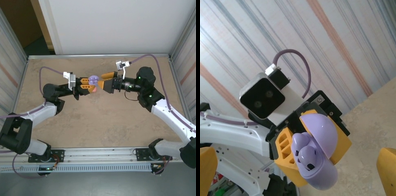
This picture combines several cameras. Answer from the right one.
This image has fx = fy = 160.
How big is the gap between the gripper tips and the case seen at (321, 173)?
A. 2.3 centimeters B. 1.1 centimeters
A
